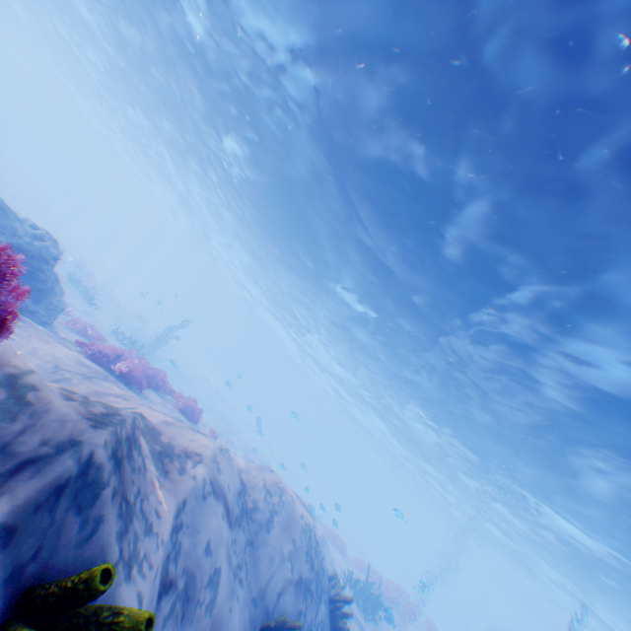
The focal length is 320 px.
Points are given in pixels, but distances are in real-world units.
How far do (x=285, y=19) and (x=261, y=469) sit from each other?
14367mm

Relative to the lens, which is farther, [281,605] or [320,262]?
[320,262]

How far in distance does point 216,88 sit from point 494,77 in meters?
14.3

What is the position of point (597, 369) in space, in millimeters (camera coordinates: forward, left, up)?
(10227, -9156, -1742)

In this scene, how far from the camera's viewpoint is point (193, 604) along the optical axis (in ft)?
12.9

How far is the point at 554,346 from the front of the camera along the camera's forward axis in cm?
1094

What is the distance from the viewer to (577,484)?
15.6 metres

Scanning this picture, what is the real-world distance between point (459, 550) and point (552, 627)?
18114mm

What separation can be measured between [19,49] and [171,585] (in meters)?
89.4

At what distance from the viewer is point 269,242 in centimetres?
2544

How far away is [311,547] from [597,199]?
10830mm

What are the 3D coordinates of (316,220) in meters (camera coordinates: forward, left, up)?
(17.42, -0.08, 5.25)

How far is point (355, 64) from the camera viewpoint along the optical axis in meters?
9.48

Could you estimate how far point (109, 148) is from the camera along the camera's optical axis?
177 ft

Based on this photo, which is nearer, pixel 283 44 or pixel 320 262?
pixel 283 44

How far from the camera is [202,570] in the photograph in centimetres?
421

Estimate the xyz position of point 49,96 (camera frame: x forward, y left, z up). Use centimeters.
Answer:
(6738, 5674, 4685)

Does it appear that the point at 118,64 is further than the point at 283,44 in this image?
Yes

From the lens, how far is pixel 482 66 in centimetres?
717

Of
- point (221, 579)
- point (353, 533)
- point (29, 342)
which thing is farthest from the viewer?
point (353, 533)

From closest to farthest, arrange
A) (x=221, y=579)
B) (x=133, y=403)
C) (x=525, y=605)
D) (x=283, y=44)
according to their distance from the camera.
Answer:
(x=221, y=579)
(x=133, y=403)
(x=283, y=44)
(x=525, y=605)

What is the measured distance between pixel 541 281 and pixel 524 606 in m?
66.1

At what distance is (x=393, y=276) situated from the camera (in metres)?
15.5
